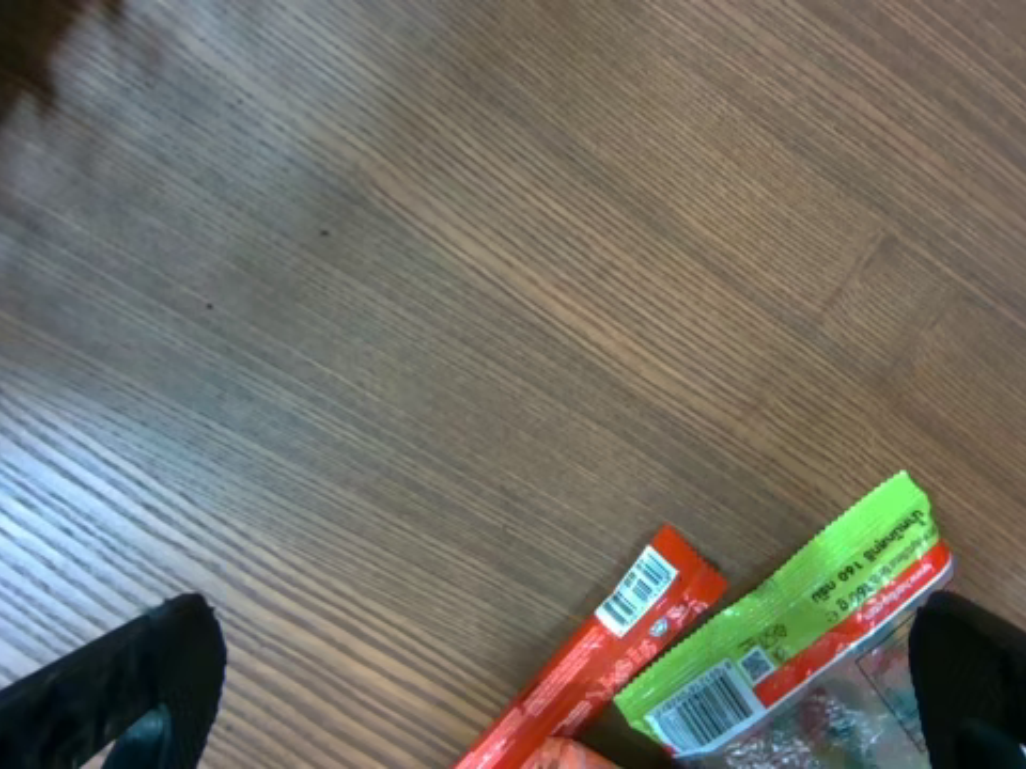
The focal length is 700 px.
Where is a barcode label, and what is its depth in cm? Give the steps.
Pixel: (646, 579)
Endpoints: (608, 629), (664, 558)
Size in pixels = √((664 - 608)² + (629 - 558)²) = 90 px
True size ≈ 3.3 cm
Depth = focal length × true size / size in pixels = 700 × 3.3 / 90 = 25.7 cm
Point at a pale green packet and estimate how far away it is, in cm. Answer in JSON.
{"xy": [828, 609], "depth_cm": 27.3}
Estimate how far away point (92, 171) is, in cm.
22.3
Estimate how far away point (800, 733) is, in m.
0.280
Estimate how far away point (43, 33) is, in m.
0.216
